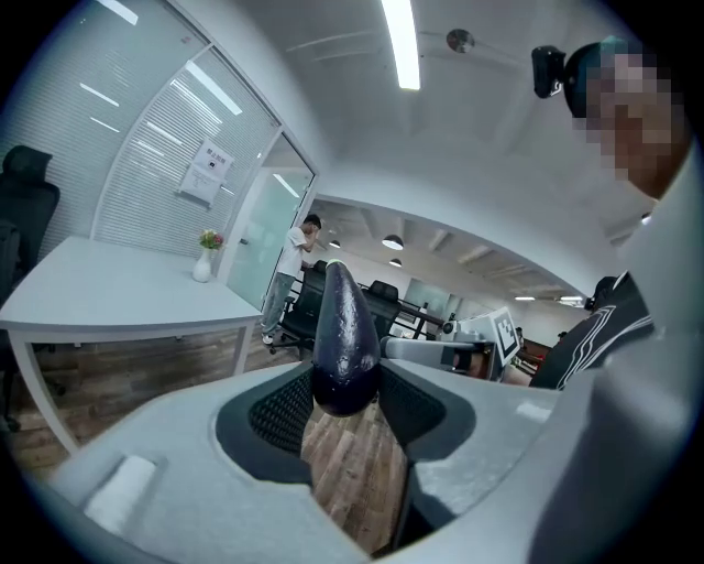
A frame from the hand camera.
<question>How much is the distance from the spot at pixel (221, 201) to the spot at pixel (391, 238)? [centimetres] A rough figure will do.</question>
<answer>314 centimetres.</answer>
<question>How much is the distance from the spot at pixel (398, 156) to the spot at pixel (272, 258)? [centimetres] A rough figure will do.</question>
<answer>241 centimetres.</answer>
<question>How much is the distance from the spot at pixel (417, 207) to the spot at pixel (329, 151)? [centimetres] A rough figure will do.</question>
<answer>165 centimetres.</answer>
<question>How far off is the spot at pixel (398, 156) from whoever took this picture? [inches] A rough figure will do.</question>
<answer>84 inches.</answer>
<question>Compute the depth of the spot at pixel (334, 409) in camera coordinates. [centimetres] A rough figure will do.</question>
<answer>9 centimetres.</answer>
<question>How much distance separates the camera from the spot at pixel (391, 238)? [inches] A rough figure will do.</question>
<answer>140 inches.</answer>
